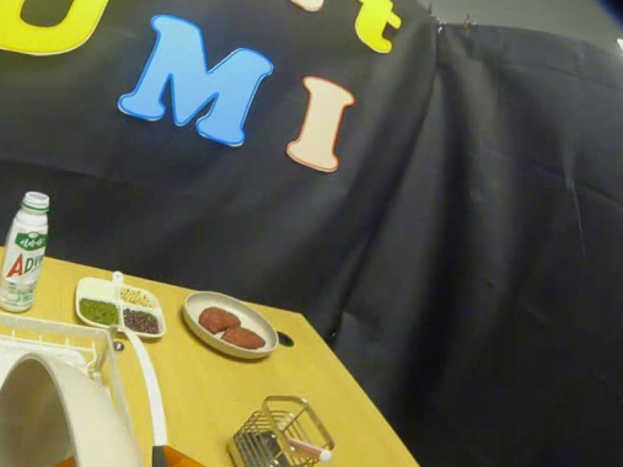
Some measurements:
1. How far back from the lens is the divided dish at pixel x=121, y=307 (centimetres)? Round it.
61 cm.
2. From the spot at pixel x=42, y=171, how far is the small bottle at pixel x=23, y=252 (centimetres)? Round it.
41 cm.
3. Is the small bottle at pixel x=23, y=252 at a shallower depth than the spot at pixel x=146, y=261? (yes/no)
Yes.
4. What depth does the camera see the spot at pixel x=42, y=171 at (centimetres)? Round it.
72 cm.
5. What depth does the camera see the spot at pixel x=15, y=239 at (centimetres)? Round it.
41 cm.
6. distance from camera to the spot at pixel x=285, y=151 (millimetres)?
1094 mm.
